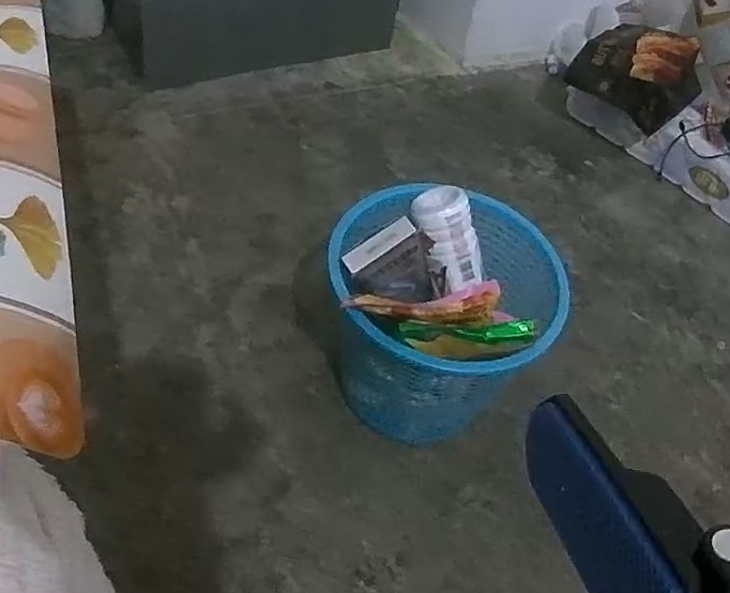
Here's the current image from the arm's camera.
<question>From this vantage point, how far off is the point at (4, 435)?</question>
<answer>Somewhere near 22.6cm.</answer>
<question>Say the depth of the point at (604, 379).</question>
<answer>Roughly 87.8cm.</answer>
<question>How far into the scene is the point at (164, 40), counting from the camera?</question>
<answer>Maybe 108.6cm.</answer>
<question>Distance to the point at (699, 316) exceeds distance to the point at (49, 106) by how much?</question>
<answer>The point at (699, 316) is farther by 61.6cm.</answer>
